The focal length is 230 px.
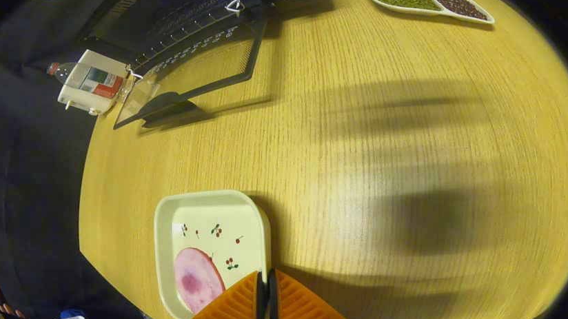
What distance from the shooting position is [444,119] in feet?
0.416

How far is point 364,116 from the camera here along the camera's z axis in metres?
0.154

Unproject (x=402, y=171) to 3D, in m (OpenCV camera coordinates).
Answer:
(0.080, 0.007, 0.132)

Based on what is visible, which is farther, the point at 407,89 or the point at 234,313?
the point at 407,89

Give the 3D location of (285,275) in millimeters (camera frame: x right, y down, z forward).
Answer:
(2, 83, 123)

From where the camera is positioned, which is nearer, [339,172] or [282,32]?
[339,172]

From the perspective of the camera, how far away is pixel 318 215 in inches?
5.83

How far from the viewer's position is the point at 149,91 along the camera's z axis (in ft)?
0.780

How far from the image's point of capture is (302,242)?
14.6 cm

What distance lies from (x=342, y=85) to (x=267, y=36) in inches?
5.16

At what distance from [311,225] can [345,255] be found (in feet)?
0.112

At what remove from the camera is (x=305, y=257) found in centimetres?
14.2

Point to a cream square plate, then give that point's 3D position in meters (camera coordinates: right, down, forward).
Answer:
(207, 233), at (-0.066, 0.072, 0.172)

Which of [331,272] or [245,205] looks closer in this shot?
[331,272]

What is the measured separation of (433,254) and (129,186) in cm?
36.0

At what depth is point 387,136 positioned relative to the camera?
0.143m

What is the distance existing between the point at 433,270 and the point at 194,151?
24.2 cm

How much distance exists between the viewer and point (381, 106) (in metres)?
0.150
